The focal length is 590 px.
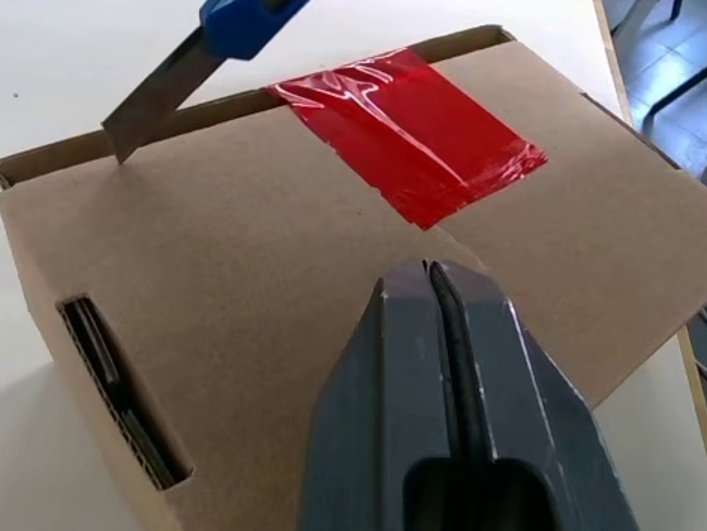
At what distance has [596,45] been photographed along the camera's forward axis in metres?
0.38

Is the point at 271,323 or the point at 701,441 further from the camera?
the point at 701,441

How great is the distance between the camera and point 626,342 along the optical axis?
116 mm

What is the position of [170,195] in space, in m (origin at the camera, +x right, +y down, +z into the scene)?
(-0.037, -0.014, 0.122)

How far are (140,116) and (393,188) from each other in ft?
0.18

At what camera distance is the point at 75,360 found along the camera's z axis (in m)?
0.11

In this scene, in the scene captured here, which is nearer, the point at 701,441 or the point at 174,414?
the point at 174,414

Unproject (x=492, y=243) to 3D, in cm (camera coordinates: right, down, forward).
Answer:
(3.0, -0.5, 12.8)

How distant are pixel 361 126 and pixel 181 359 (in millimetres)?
76

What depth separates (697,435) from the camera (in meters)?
0.20

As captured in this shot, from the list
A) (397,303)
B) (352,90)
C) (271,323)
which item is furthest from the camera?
(352,90)

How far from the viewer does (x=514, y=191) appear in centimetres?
14.1

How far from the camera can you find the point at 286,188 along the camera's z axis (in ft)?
0.42

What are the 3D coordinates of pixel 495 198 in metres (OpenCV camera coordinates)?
(0.033, -0.016, 0.138)

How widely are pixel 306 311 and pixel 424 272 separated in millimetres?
26

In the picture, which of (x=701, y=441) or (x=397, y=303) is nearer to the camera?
(x=397, y=303)

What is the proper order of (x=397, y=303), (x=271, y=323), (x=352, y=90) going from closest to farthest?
(x=397, y=303) → (x=271, y=323) → (x=352, y=90)

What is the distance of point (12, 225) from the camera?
11.4 centimetres

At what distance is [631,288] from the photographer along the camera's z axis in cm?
12.6

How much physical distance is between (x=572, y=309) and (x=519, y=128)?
0.06m

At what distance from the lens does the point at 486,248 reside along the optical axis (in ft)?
0.42

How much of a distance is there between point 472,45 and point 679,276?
0.11 meters

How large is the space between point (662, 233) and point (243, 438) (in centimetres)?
10.9
